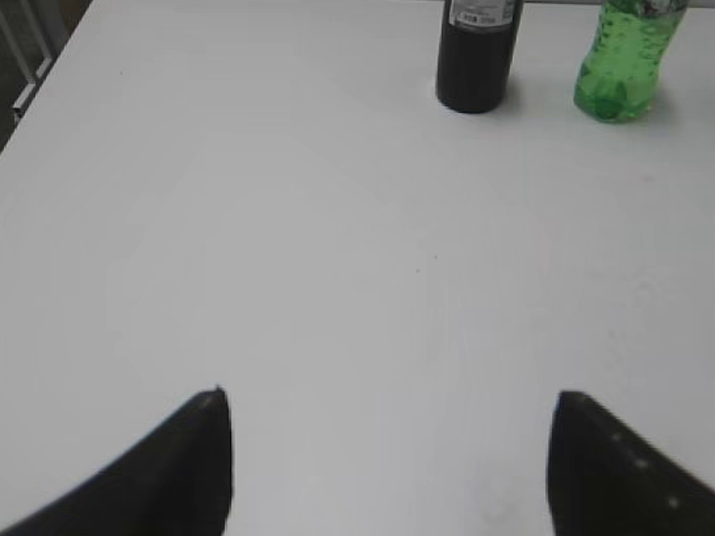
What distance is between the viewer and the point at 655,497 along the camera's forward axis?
8.2cm

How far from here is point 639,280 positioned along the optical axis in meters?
0.424

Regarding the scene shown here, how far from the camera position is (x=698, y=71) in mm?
574

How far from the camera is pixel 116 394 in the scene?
0.368 meters

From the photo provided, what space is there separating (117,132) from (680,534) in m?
0.509

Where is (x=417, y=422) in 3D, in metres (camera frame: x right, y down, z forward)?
(0.033, 0.086, 0.359)

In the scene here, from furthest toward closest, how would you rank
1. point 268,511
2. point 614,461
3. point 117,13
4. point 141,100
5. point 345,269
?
point 117,13 > point 141,100 > point 345,269 > point 268,511 > point 614,461

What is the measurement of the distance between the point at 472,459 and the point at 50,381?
0.783ft

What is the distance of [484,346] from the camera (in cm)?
39.0

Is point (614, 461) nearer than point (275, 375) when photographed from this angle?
Yes

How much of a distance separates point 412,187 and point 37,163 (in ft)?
0.905

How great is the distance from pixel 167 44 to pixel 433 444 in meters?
0.433

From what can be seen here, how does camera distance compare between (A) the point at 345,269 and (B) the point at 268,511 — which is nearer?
(B) the point at 268,511

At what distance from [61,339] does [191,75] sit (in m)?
0.269

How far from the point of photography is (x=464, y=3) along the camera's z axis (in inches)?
18.25

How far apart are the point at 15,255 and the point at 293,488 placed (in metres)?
0.244

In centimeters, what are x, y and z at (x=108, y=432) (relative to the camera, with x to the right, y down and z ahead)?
(-13.3, 8.8, 35.3)

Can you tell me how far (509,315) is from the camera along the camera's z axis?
40.4 cm

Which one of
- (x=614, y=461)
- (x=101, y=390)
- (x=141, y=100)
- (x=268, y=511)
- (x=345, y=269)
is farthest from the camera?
(x=141, y=100)

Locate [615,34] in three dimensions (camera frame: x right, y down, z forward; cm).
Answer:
(19.1, -17.3, 47.7)

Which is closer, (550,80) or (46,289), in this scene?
(46,289)

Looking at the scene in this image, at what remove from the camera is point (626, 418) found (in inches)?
14.25

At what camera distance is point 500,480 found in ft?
1.111
